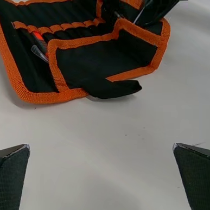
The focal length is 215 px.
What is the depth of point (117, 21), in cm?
22.6
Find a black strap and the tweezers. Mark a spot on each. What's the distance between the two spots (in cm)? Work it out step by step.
Black strap: at (114, 89), depth ≈ 19.2 cm
Tweezers: at (38, 51), depth ≈ 19.6 cm
Offset in the image plane ≈ 7.7 cm
Depth offset = 19.6 - 19.2 = 0.4 cm
Straight-line distance = √(offset in the image plane² + depth offset²) = √(7.7² + 0.4²) = 7.7 cm
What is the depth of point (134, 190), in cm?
14.7
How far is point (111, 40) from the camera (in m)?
0.237
